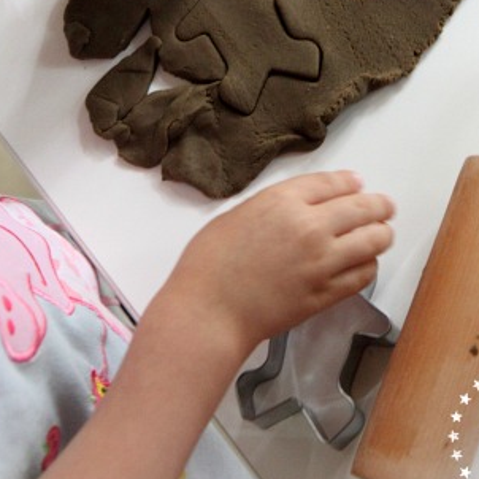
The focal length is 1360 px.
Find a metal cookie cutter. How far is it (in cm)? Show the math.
Pixel: (316, 371)
Edge pixels: (260, 425), (379, 311)
Apparent size = √((379 - 260)² + (425 - 311)²) = 165 px
True size ≈ 7.5 cm
Distance from the camera = focal length × true size / apparent size = 1360 × 7.5 / 165 = 61.8 cm
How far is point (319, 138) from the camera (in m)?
0.670
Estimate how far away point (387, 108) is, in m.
0.679
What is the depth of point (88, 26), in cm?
70.7
